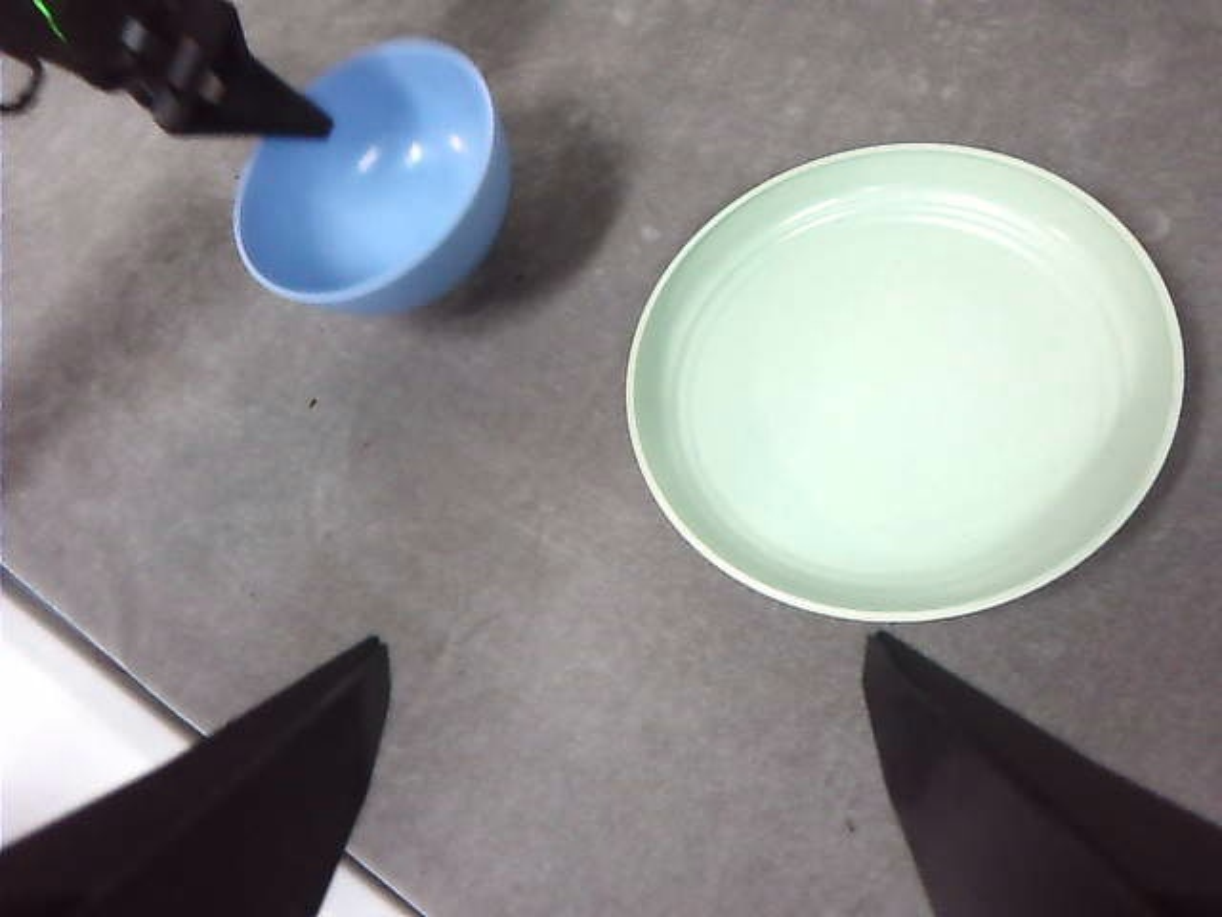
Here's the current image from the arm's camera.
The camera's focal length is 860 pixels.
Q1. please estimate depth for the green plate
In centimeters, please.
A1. 34.6 centimeters

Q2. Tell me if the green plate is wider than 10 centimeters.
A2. Yes

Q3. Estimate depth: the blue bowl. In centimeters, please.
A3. 44.2 centimeters

